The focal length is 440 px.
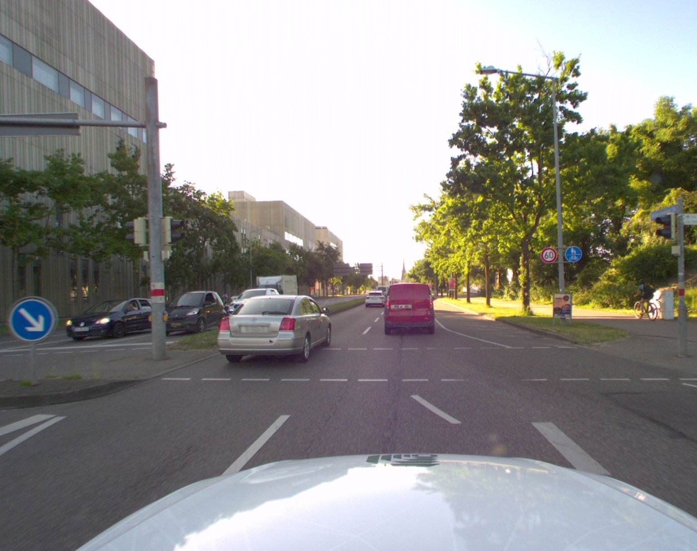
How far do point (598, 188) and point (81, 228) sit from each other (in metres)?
32.4

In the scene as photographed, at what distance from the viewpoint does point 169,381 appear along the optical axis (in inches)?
312

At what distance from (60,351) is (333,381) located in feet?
32.4

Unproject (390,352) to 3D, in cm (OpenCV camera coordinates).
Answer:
(110, 192, 1080)

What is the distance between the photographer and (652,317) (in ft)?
54.2

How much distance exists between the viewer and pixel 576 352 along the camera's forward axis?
9.92 metres

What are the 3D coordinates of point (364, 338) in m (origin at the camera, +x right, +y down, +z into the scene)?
(0.61, 2.03, 14.20)

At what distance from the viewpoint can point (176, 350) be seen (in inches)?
458

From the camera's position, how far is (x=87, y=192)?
86.3ft

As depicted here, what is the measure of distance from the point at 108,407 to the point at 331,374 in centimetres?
354

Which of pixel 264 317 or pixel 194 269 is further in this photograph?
pixel 194 269

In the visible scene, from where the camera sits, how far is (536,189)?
19.2 metres

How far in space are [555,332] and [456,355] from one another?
527cm

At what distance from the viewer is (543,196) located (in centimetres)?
1934

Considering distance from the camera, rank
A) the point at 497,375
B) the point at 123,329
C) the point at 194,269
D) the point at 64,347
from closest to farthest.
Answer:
the point at 497,375 → the point at 64,347 → the point at 123,329 → the point at 194,269

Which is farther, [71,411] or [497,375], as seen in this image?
[497,375]

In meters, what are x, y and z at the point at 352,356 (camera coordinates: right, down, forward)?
(0.15, 1.90, 10.34)

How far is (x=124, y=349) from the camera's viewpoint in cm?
1282

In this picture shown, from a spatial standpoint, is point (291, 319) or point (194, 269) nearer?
point (291, 319)

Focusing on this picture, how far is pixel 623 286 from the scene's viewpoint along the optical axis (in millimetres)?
23186

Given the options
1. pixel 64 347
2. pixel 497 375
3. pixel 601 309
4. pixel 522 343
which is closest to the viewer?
pixel 497 375

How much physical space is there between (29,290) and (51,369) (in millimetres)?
29053

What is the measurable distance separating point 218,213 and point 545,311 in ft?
114
